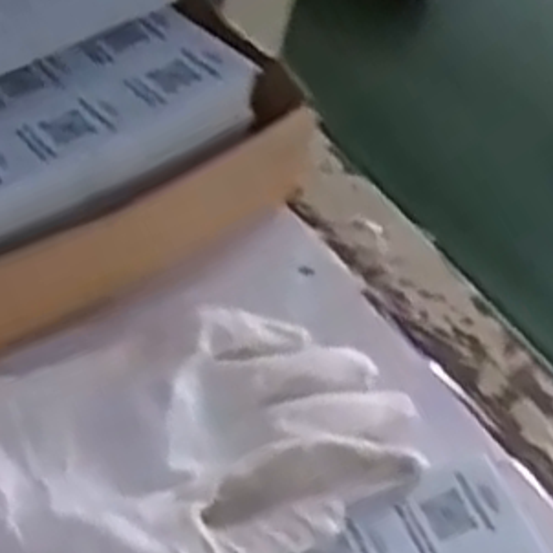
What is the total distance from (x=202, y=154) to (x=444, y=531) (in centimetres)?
15.5

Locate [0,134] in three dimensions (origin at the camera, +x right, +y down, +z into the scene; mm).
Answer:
(-94, -49, 428)

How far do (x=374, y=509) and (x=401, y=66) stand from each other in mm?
456

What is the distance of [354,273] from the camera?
0.52 metres

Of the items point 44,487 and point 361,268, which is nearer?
point 44,487

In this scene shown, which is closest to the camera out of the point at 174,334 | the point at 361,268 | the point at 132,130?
the point at 132,130

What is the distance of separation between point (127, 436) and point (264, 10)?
19.4cm

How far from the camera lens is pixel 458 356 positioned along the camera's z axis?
0.51 meters

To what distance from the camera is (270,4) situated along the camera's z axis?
53.2 cm

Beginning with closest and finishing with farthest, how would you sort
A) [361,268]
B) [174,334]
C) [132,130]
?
[132,130] < [174,334] < [361,268]

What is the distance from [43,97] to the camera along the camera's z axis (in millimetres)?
436

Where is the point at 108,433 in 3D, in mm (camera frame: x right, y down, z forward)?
(-60, 56, 450)

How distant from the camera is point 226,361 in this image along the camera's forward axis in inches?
18.45

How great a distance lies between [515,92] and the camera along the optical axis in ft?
3.07

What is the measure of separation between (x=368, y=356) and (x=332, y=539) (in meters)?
0.09

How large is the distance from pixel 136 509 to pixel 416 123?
0.55m

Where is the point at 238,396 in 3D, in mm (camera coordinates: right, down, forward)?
(-14, 43, 462)

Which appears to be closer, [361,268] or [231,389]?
[231,389]

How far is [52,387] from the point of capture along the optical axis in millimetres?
459

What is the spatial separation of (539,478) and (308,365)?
9.2 cm

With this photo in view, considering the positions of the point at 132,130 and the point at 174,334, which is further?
the point at 174,334

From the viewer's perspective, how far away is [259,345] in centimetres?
47.8

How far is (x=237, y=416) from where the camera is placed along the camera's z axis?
45.5cm
